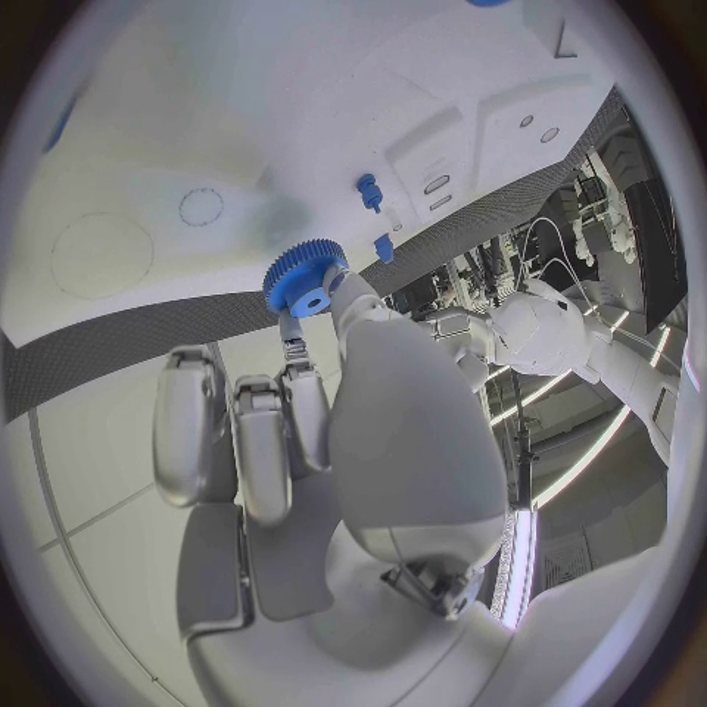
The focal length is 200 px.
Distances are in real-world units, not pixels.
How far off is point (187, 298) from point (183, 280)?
32 millimetres

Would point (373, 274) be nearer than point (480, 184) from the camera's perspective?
No

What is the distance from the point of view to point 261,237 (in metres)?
0.129

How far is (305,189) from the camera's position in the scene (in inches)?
4.20

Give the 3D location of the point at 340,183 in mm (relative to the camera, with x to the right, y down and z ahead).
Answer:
(-4, -91, 114)

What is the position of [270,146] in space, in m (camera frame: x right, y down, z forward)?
(-0.035, -0.076, 0.068)

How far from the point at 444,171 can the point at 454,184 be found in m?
0.032

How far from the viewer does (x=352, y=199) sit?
0.136m

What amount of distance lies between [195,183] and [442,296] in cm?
208.7

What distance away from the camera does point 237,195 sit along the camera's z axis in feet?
0.275

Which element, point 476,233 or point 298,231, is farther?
point 476,233

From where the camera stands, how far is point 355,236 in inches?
7.75

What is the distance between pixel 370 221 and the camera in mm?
178

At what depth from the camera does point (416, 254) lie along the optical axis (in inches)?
14.29

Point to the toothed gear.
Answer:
(305,279)

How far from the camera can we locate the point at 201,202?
0.073 metres

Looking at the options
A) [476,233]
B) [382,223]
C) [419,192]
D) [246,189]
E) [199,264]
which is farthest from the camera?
[476,233]
